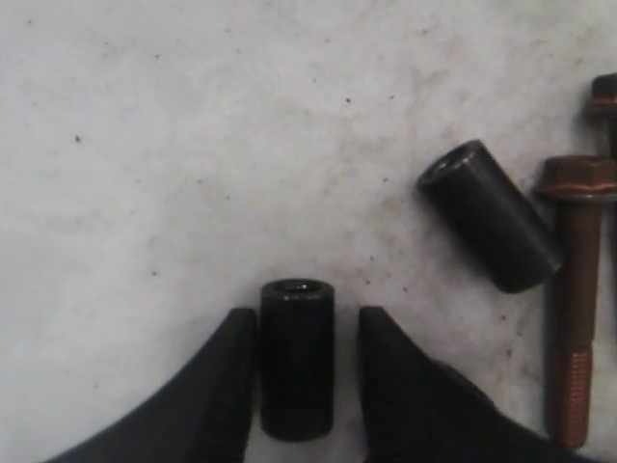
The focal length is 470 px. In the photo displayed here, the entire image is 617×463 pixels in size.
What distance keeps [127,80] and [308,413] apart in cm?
8.9

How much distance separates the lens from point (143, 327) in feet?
0.398

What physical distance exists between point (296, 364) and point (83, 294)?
0.058 meters

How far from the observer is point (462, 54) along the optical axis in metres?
0.117

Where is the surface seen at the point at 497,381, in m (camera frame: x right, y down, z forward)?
(0.050, 0.046, 0.126)

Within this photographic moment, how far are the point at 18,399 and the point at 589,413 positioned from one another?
14.5 centimetres

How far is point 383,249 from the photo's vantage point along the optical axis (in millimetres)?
121

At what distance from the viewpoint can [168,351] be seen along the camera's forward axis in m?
0.122

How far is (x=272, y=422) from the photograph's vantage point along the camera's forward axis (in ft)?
0.351

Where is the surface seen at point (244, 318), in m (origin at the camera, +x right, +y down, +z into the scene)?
(-0.015, 0.024, 0.105)

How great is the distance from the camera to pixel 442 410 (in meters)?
0.073

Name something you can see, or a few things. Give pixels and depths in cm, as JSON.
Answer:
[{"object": "loose copper bolt", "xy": [576, 290], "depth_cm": 11.3}, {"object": "black sleeve", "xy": [297, 370], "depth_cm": 10.3}]

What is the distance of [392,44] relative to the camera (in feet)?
0.381

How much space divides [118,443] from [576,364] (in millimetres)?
105

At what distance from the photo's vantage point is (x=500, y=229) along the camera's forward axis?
0.342 feet
